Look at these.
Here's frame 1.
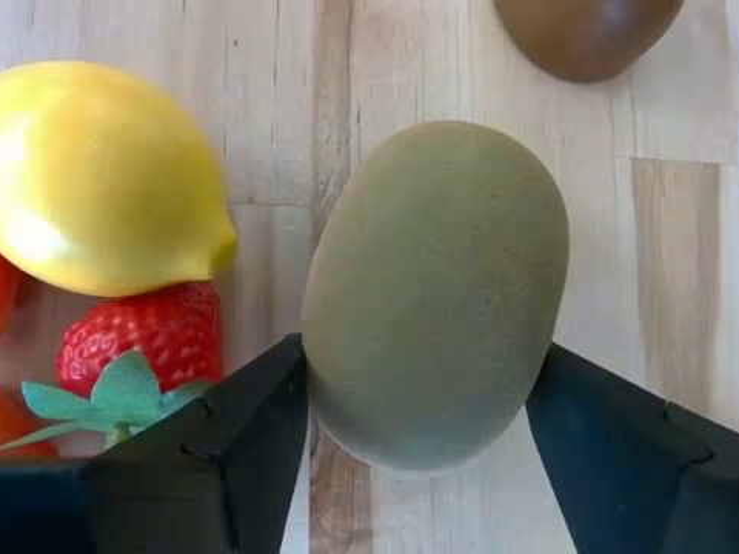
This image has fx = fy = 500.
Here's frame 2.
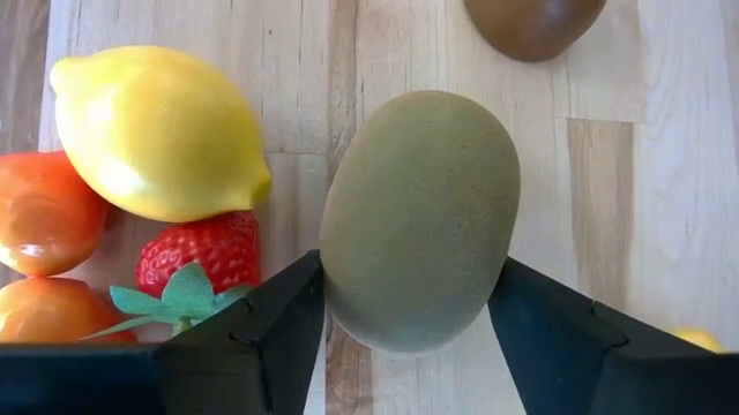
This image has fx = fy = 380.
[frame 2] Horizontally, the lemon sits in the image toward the left.
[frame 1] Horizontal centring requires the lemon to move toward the right.
